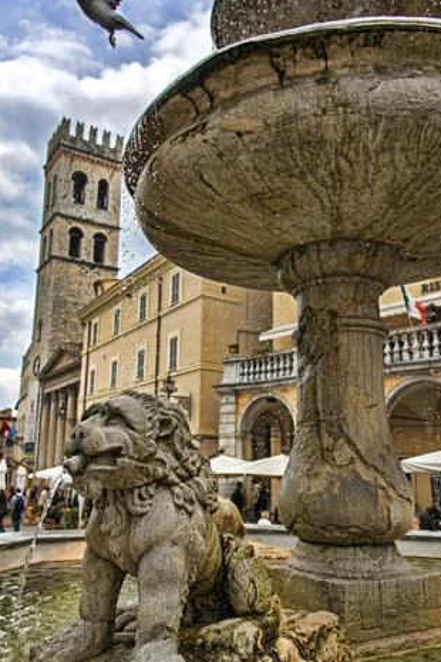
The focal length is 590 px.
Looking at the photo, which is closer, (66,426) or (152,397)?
(152,397)

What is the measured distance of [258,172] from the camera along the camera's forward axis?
318 cm

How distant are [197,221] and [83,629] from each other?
8.29 feet

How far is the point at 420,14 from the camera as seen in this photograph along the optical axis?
5159 mm

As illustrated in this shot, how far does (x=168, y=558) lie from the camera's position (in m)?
1.89

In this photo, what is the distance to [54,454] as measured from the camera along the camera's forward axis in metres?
41.6

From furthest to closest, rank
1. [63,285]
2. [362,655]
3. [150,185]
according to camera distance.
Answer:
1. [63,285]
2. [150,185]
3. [362,655]

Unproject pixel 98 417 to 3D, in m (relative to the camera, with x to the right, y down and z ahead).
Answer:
(-0.42, 0.30, 2.00)

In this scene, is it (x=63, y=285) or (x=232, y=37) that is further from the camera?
(x=63, y=285)

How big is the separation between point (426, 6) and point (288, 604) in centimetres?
491

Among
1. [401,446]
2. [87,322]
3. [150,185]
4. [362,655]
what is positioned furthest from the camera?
[87,322]

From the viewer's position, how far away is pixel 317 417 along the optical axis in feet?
12.2

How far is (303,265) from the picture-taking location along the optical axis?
3925 millimetres

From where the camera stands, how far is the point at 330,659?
245 cm

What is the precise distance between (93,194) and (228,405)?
41153mm

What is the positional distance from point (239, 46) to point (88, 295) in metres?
50.8

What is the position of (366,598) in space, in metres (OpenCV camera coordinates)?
(0.80, 1.47, 3.18)

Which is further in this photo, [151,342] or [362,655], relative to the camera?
[151,342]

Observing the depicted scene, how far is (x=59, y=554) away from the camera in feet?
21.5

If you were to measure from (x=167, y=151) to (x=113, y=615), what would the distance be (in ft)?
7.81

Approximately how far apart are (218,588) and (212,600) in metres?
0.05

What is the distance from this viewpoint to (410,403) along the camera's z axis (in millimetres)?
17782

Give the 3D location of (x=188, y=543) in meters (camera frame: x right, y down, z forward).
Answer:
(-0.11, 0.72, 1.98)
